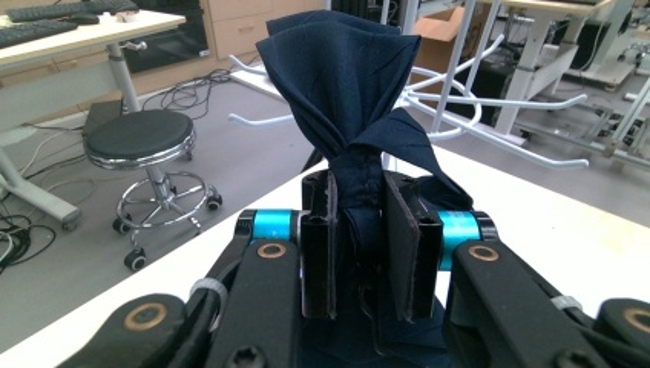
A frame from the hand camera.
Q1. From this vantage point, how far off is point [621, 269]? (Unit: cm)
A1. 35.2 cm

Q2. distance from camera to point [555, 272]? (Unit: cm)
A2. 34.7 cm

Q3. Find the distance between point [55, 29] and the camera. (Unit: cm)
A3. 114.9 cm

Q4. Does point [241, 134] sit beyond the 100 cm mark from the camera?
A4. Yes

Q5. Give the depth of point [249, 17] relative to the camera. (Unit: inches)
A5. 109.6 in

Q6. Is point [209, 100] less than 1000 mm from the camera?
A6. No

